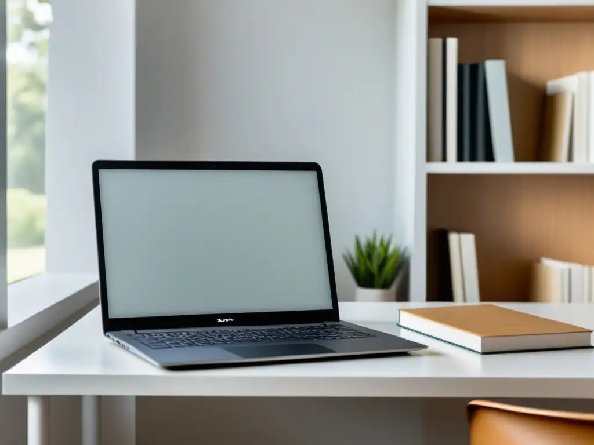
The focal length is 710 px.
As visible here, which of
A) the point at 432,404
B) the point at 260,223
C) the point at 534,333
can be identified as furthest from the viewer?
the point at 432,404

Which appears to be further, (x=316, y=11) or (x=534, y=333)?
(x=316, y=11)

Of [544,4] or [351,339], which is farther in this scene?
[544,4]

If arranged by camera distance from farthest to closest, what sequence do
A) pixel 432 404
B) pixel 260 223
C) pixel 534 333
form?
1. pixel 432 404
2. pixel 260 223
3. pixel 534 333

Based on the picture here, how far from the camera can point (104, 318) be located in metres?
1.05

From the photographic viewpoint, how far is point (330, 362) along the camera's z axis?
36.6 inches

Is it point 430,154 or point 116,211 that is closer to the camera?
point 116,211

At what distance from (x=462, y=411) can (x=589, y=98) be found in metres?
0.86

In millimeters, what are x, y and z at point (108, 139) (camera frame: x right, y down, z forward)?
(-499, -219, 1896)

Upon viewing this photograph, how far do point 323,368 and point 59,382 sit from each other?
1.04 feet

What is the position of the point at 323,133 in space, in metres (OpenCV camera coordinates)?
(0.08, -0.26, 2.08)

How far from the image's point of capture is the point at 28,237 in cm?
179

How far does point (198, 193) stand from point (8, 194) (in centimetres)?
68

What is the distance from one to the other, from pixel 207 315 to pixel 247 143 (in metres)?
1.02

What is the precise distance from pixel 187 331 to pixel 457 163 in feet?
3.22

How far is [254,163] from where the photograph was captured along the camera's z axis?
1.21 m

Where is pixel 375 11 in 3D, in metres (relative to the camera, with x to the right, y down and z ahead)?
(0.23, -0.61, 2.07)

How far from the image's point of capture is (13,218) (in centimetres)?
168

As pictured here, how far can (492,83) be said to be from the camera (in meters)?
1.84

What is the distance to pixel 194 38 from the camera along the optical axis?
205cm

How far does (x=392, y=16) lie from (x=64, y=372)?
1549 mm

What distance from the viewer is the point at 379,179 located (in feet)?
6.85

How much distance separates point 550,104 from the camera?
201 centimetres
